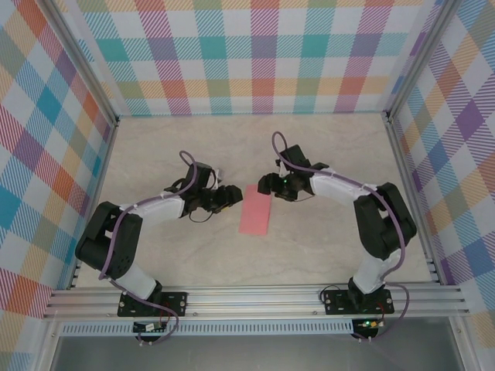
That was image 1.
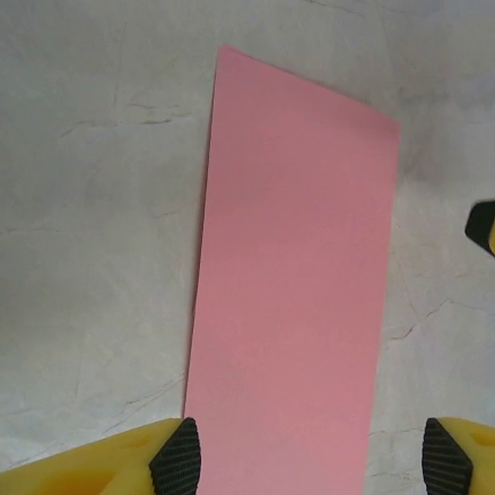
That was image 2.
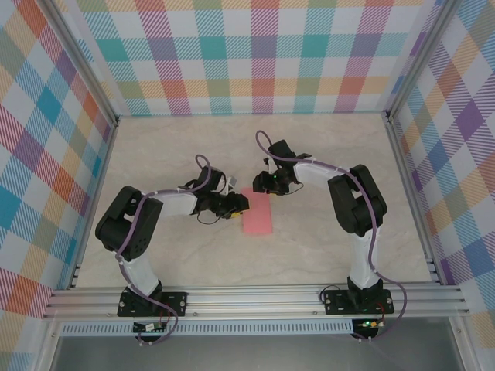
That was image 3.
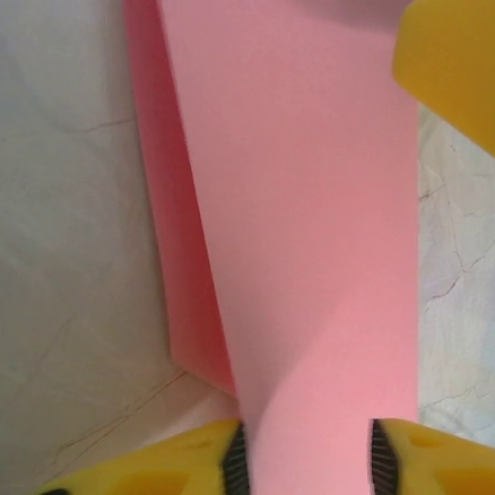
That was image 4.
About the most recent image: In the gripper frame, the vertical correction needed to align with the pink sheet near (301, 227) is 0.03 meters up.
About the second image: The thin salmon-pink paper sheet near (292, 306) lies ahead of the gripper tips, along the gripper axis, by 0.09 meters.
